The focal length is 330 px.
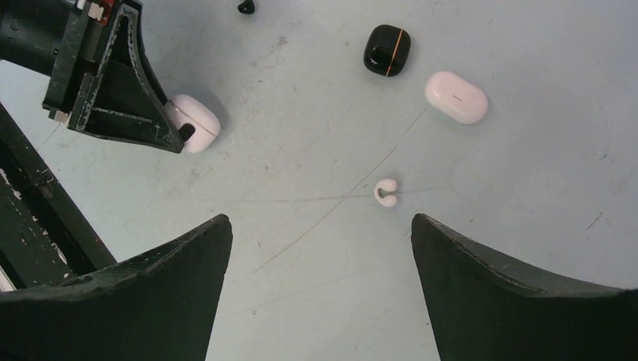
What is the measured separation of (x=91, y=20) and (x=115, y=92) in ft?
0.17

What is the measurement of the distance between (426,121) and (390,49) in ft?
0.27

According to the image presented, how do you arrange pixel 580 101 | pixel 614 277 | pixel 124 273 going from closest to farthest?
pixel 124 273 → pixel 614 277 → pixel 580 101

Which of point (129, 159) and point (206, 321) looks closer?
point (206, 321)

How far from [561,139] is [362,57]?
23.0cm

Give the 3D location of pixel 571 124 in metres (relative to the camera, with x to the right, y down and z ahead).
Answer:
(0.271, -0.060, 0.344)

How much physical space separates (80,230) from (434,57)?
404mm

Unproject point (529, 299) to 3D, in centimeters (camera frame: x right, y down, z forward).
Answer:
(4.1, 2.3, 6.3)

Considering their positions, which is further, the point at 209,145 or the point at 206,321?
the point at 209,145

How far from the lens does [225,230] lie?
0.459 feet

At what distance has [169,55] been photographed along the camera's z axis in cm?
34.6

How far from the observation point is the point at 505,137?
1.113 ft

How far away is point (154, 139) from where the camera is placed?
28.6 centimetres

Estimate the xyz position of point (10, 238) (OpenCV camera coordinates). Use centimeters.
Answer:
(-29.2, 5.5, 30.8)

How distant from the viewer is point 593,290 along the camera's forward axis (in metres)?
0.06

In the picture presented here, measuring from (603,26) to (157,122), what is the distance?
0.49m

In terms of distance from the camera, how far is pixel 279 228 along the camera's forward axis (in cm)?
31.7

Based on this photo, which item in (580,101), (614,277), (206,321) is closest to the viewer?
(206,321)

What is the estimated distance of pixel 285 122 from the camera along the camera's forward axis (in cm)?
33.6

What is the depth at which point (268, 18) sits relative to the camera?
35.7cm

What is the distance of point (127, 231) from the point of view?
1.028 ft

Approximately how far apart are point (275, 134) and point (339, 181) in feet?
0.27

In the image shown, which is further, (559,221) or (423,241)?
(559,221)
